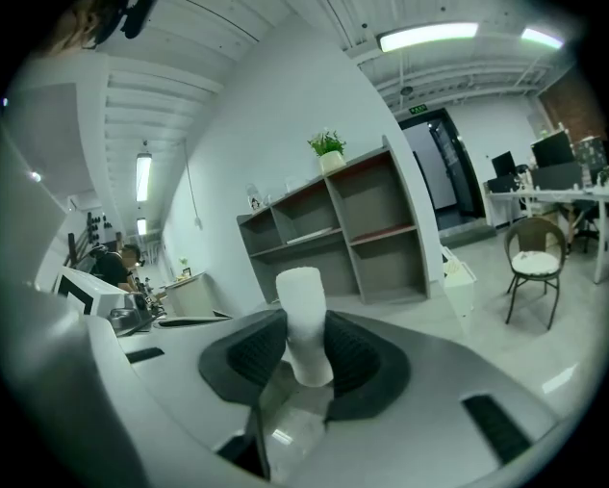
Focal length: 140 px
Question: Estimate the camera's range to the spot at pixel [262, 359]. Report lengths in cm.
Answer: 6.8 cm

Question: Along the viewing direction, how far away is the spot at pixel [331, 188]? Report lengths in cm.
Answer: 51.4 cm

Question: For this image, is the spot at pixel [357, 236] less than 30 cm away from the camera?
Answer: no

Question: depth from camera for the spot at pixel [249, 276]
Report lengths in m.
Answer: 1.120 m

